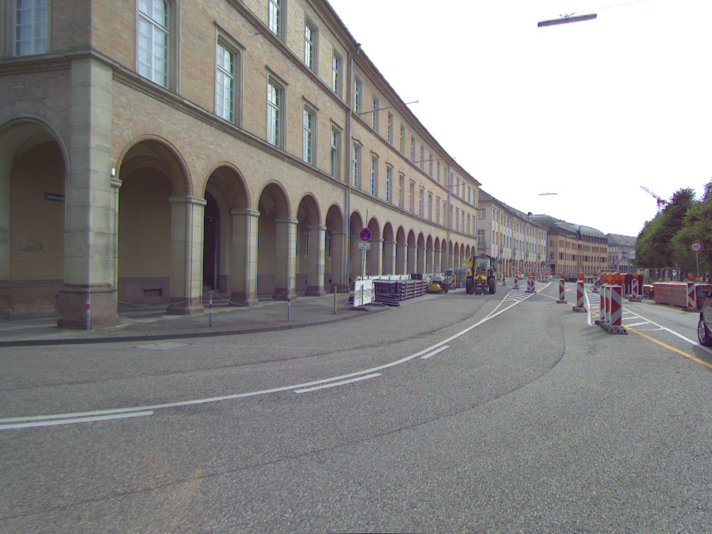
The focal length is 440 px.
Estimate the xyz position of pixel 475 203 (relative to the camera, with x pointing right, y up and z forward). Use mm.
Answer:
(21105, 10719, 76170)

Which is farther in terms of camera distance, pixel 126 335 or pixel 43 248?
pixel 43 248

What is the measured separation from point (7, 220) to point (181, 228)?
4082 mm

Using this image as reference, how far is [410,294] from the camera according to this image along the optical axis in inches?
976

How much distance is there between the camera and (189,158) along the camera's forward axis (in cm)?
1332

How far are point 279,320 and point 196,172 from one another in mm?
5254

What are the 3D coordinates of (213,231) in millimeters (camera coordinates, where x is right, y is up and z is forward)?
(-6295, 1506, 19843)

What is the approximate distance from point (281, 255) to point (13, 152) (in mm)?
9508

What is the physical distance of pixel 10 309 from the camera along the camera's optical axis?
11757 mm

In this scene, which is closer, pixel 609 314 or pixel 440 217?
pixel 609 314

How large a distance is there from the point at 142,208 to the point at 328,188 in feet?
31.4

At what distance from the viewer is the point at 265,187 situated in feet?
62.7

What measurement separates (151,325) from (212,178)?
10047mm

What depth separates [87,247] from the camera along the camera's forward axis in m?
10.2

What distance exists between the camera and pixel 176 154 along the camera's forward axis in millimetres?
12809

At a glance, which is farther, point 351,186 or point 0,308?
point 351,186

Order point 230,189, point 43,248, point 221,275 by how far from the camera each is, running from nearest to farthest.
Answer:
point 43,248 → point 230,189 → point 221,275

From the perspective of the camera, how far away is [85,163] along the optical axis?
10100 mm

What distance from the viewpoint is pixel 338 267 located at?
24830 millimetres

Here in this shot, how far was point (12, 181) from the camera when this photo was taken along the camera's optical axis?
11.8m

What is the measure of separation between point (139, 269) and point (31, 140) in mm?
4948

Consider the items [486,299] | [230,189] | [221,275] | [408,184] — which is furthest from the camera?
[408,184]

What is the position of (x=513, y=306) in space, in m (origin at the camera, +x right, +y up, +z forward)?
(6.48, -1.57, 17.73)
